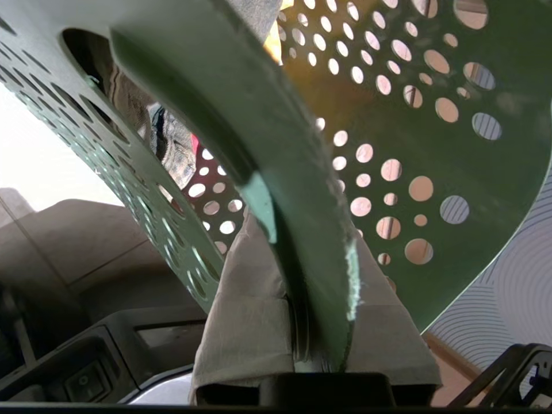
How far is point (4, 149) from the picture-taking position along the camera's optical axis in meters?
0.386

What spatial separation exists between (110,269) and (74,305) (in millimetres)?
67

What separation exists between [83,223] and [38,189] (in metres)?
0.078

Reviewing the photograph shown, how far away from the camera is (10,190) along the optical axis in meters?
0.406

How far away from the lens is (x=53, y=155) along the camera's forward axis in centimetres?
42.6

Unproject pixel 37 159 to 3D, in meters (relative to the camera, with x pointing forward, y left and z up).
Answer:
(0.413, 0.273, 0.054)

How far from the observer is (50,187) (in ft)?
1.436

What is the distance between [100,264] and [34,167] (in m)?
0.168

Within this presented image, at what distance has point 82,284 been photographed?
0.509 metres

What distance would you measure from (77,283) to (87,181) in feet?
0.479

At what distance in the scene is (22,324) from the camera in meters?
0.345

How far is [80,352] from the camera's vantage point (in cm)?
30.2

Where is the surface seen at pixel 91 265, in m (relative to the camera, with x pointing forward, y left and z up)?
(0.511, 0.260, -0.082)

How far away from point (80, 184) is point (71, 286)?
0.473 feet

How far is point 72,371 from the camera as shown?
293 mm

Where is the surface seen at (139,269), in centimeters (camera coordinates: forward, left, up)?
(56.0, 20.9, -9.5)

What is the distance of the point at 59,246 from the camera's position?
0.473m
